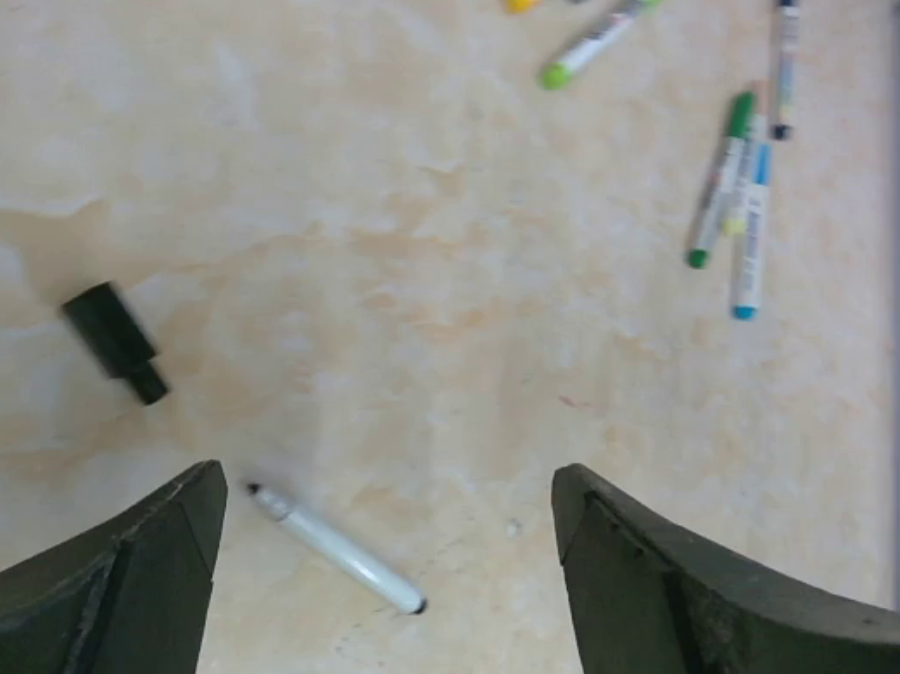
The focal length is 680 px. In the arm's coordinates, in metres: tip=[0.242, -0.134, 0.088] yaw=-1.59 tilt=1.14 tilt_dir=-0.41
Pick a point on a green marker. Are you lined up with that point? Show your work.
Green marker: at (741, 113)
Going straight down, the gripper lands at: (236, 481)
Gap right in the image ≈ 0.338 m
Gap up in the image ≈ 0.235 m
Image right, in the arm's axes = (cos(yaw), sin(yaw)) = (cos(-1.59), sin(-1.59)) = (-0.019, -1.000)
Image up, in the arm's axes = (-sin(yaw), cos(yaw)) = (1.000, -0.019)
Move = gap right × image right + gap up × image up = 0.338 × (-0.019, -1.000) + 0.235 × (1.000, -0.019) = (0.229, -0.342) m
Target = tip + move = (0.242, -0.134) + (0.229, -0.342) = (0.471, -0.476) m
Length of the move = √(0.229² + (-0.342)²) = 0.412 m
Lined up (within 0.02 m)? 0.412 ≥ 0.02, so no
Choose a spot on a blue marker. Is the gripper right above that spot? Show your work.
Blue marker: at (748, 277)
Going straight down, the gripper lands at: (236, 481)
Gap right in the image ≈ 0.350 m
Gap up in the image ≈ 0.129 m
Image right, in the arm's axes = (cos(yaw), sin(yaw)) = (cos(-1.59), sin(-1.59)) = (-0.019, -1.000)
Image up, in the arm's axes = (-sin(yaw), cos(yaw)) = (1.000, -0.019)
Move = gap right × image right + gap up × image up = 0.350 × (-0.019, -1.000) + 0.129 × (1.000, -0.019) = (0.122, -0.352) m
Target = tip + move = (0.242, -0.134) + (0.122, -0.352) = (0.364, -0.486) m
Length of the move = √(0.122² + (-0.352)²) = 0.373 m
Lined up (within 0.02 m)? 0.373 ≥ 0.02, so no
